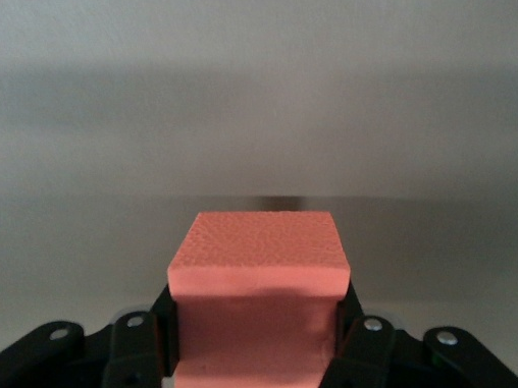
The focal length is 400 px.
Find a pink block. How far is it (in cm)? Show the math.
Location: (258, 278)
Edges: (176, 300), (338, 300)
Span in the image = 338 − 176 = 162 px
Real span ≈ 5.4 cm
Depth = focal length × real span ÷ span in the image = 400 × 5.4 ÷ 162 = 13.3 cm
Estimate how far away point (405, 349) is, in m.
0.110
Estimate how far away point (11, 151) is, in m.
0.205
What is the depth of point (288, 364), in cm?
13.9
